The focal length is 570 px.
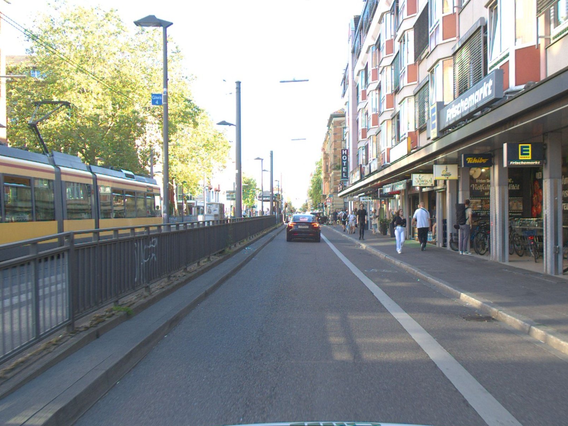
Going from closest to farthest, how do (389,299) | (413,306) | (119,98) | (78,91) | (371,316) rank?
(371,316)
(413,306)
(389,299)
(78,91)
(119,98)

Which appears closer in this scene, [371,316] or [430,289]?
[371,316]

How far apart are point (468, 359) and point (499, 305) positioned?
347 cm

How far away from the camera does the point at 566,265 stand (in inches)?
487

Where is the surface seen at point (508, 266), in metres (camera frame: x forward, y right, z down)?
(15.33, 6.09, 1.38)

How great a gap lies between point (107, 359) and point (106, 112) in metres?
58.1

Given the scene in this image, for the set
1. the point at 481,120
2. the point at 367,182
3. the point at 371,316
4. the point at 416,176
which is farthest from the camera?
the point at 367,182

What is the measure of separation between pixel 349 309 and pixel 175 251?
3.26 meters

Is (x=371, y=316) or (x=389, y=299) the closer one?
(x=371, y=316)

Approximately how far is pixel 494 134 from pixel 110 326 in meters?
10.0

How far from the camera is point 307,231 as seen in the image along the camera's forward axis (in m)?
29.6

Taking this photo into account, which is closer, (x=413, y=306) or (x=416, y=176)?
(x=413, y=306)

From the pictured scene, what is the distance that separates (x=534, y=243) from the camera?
1528 cm

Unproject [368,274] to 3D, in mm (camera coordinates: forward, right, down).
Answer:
(15677, 2327, 1600)

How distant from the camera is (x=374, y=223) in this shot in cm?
3868

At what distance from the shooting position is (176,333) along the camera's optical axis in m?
7.28

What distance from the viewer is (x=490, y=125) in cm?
1302

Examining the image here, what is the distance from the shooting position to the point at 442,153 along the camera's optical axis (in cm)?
1795

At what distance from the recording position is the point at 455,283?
41.5 ft

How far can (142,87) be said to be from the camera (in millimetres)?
51797

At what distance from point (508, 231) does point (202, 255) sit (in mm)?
9809

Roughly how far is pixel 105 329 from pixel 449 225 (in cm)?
1675

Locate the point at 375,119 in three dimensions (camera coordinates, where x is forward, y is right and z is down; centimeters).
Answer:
(4002, 641, -625)
